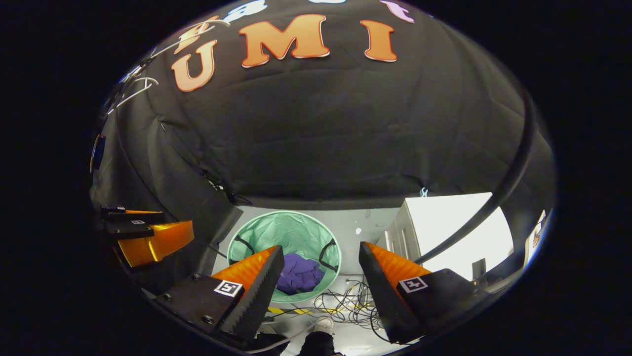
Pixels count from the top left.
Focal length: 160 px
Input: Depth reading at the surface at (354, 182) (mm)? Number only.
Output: 1021
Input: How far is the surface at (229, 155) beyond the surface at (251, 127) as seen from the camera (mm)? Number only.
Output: 134
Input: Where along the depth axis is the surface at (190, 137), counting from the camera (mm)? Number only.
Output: 704
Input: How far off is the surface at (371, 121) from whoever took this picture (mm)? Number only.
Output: 685
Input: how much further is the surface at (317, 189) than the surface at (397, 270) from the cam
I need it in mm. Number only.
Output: 993
